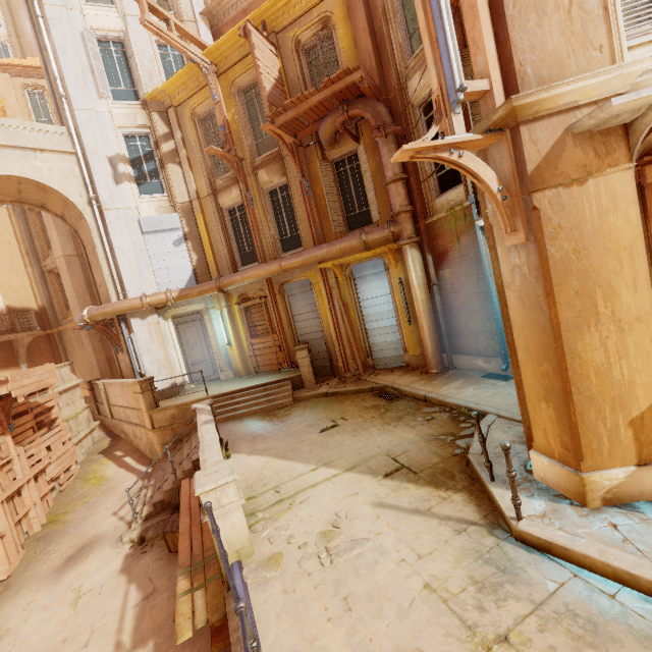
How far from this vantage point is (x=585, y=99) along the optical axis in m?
3.30

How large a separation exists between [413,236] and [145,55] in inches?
548

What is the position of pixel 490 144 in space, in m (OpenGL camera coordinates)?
(1.88, 2.08, -3.73)

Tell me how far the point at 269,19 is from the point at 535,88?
464 inches

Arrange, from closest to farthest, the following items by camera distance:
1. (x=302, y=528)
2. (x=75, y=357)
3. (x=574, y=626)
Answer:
1. (x=574, y=626)
2. (x=302, y=528)
3. (x=75, y=357)

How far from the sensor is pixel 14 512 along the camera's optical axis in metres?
9.15

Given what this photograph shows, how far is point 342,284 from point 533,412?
8.37 m

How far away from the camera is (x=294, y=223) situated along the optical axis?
12867 mm

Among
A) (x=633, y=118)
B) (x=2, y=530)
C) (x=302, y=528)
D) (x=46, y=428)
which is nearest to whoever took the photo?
(x=633, y=118)

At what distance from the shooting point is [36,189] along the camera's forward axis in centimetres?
1261

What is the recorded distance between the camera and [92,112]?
1276cm

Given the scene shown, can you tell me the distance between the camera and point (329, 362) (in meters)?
13.0

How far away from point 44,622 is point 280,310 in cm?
1028

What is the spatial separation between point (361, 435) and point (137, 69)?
16.7 metres

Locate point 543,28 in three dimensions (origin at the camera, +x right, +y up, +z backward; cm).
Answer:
(227, 311, -340)

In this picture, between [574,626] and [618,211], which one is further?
[618,211]

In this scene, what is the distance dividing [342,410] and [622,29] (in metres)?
8.49

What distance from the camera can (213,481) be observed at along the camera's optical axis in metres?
4.31

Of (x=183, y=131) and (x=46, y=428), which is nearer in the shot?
(x=46, y=428)

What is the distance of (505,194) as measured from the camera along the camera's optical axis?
12.0ft

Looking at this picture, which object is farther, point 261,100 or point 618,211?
point 261,100

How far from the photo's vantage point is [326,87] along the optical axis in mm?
9234

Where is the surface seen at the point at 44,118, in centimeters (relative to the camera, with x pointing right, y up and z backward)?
(-2081, 1531, -2408)
